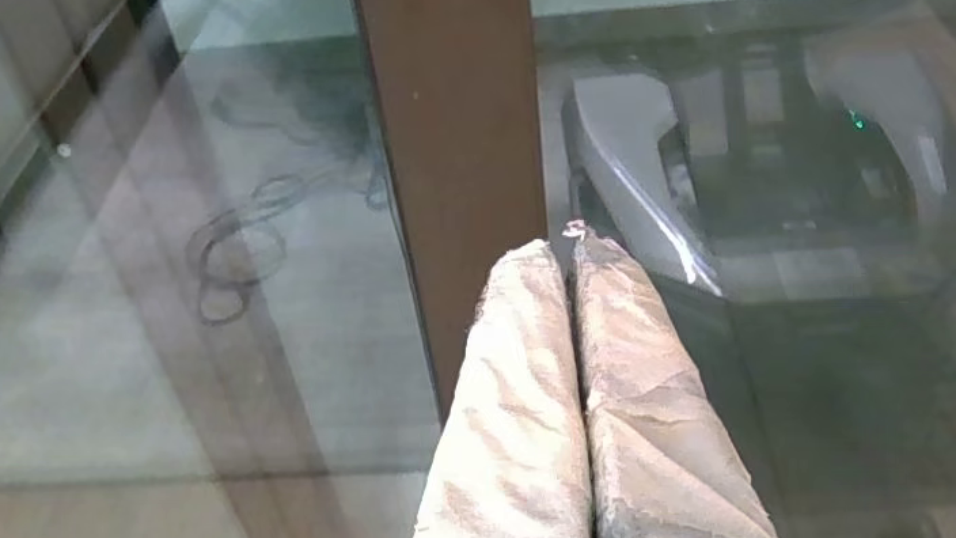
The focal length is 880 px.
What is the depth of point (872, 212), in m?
0.582
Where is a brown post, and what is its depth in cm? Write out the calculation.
Location: (443, 63)
Opposite edges: (377, 116), (537, 83)
Span in the image = √((537 − 377)² + (116 − 83)²) = 163 px
True span ≈ 8.7 cm
Distance = focal length × true span ÷ span in the image = 880 × 8.7 ÷ 163 = 47.0 cm
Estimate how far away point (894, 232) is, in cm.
59.3
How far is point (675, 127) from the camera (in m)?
0.537
